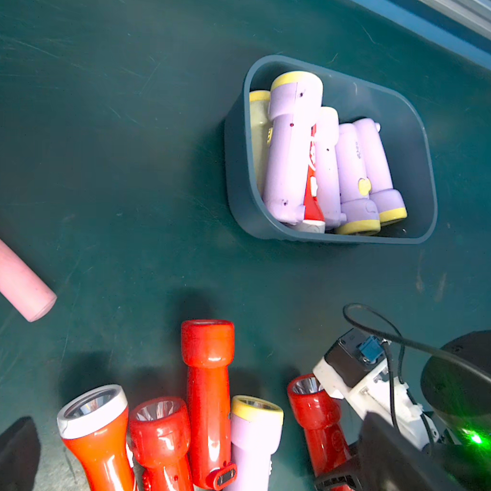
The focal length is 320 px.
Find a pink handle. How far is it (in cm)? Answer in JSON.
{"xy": [10, 275], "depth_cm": 22.2}
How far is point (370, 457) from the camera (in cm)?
8.8
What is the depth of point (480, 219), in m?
0.499
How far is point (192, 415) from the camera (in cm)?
25.3
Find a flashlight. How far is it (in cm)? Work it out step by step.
Location: (93, 416)
Opposite edges: (69, 449), (126, 442)
Size in the image = √((126 − 69)² + (449 − 442)²) = 57 px
Real size ≈ 3.7 cm
Depth = focal length × real size / size in the image = 320 × 3.7 / 57 = 20.8 cm
